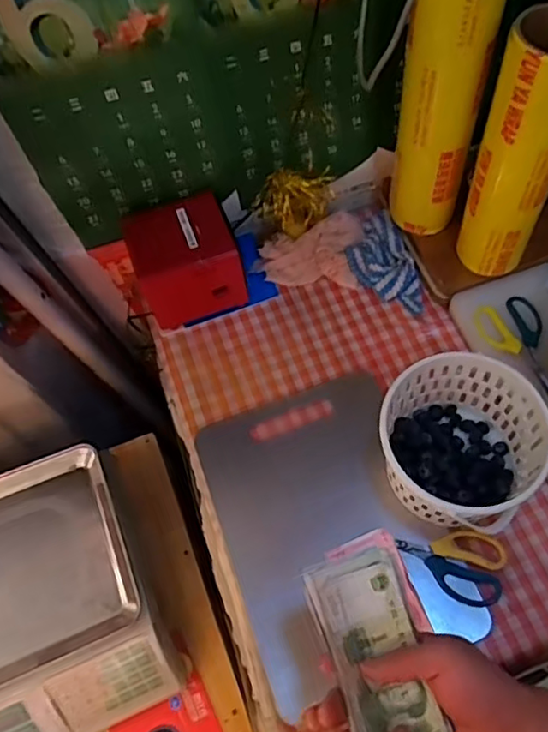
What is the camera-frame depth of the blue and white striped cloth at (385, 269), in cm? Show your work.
Edges: (367, 215), (415, 316)
Actual span across the line of sight ≈ 15.7 cm
Apparent span = √((415 − 367)² + (316 − 215)²) = 112 px
Focal length ≈ 590 px
Distance = focal length × actual span ÷ apparent span = 590 × 15.7 ÷ 112 = 82.7 cm
